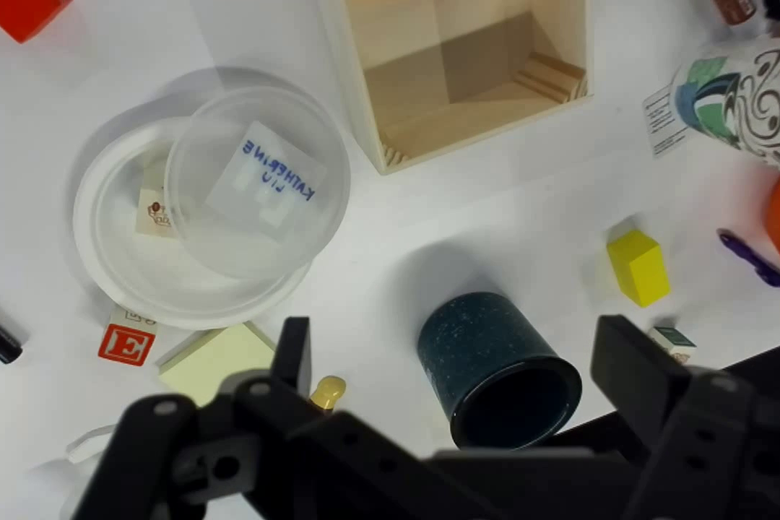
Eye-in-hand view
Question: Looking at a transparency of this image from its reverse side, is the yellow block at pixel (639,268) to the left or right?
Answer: Left

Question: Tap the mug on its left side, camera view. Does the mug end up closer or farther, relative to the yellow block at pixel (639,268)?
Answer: Closer

